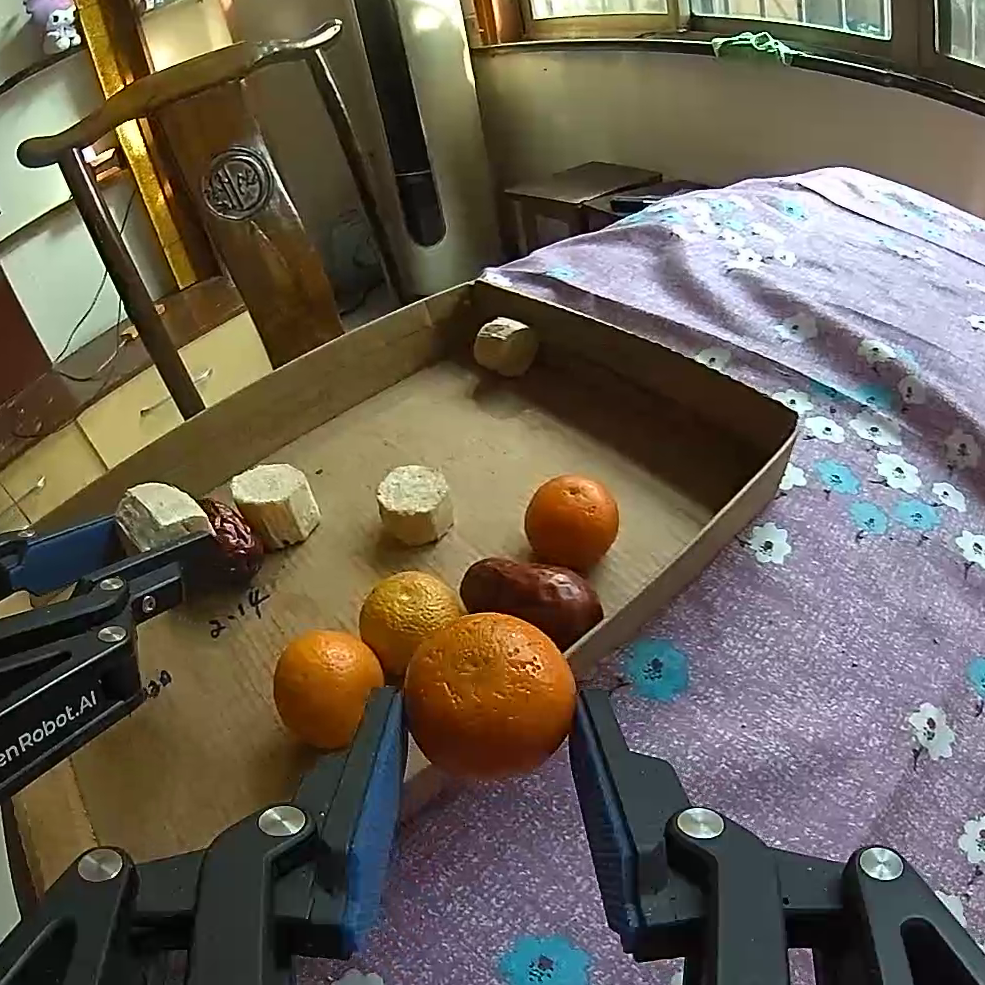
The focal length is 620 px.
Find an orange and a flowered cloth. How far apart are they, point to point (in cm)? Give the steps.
Orange: at (488, 692), depth ~ 10.8 cm
Flowered cloth: at (854, 678), depth ~ 18.1 cm
Offset across the image ~ 12.9 cm
Depth offset = 18.1 - 10.8 = 7.3 cm
Distance = sqrt(offset across the image**2 + depth offset**2) = sqrt(12.9**2 + 7.3**2) = 14.8 cm
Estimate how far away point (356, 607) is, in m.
0.22
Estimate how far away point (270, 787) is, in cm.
18.0
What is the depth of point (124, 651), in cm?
11.9
